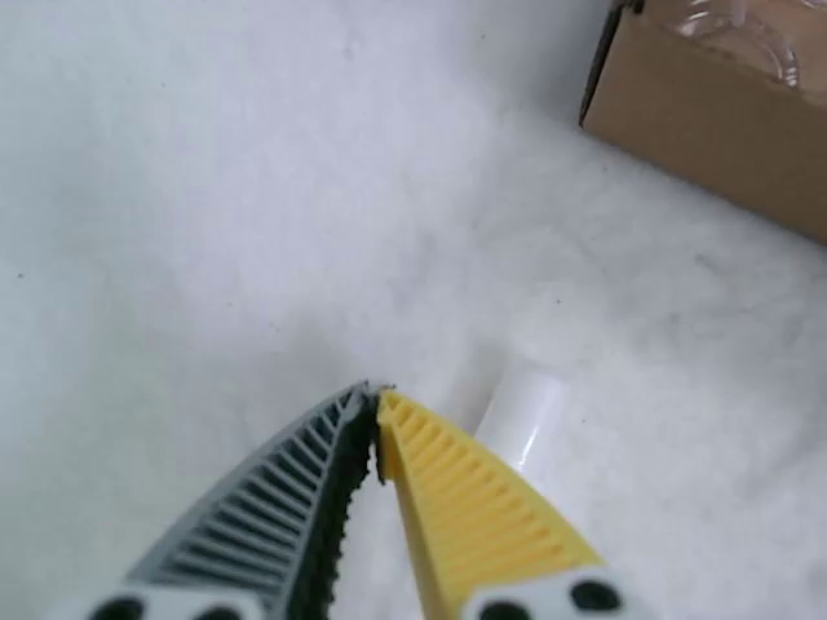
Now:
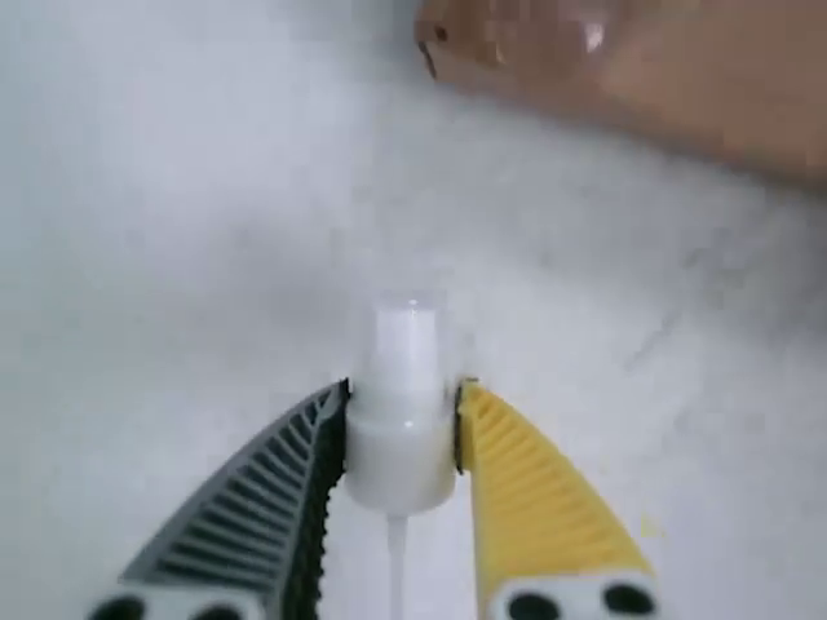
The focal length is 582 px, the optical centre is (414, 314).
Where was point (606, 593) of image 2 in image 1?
on the gripper
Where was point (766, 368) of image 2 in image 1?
out of view
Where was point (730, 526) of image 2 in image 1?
out of view
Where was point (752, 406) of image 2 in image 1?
out of view
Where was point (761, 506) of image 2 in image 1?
out of view
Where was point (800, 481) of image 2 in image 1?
out of view
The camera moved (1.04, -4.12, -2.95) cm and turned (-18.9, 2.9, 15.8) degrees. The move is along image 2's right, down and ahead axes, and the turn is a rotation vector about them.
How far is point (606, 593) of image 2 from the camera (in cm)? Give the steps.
In image 1: it moves with the camera, so can't triangulate
Estimated depth ~ 7.6 cm
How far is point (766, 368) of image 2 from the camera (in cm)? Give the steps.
In image 1: out of view, so can't triangulate
Estimated depth ~ 17.0 cm
